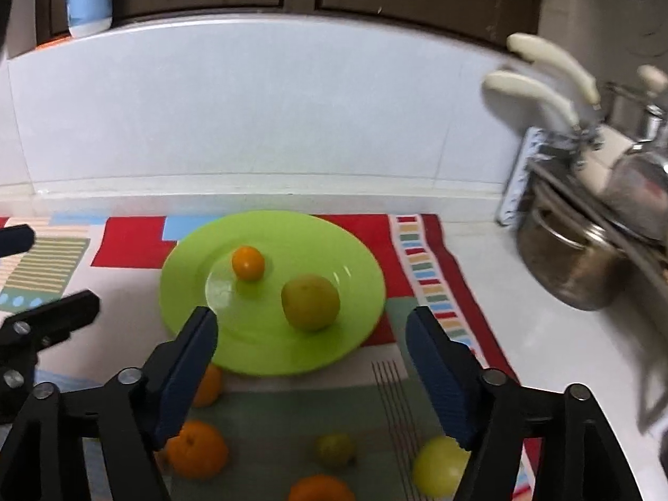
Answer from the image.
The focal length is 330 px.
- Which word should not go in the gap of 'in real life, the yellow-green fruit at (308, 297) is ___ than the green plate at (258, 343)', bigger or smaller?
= bigger
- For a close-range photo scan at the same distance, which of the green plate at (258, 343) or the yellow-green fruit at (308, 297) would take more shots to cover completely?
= the green plate
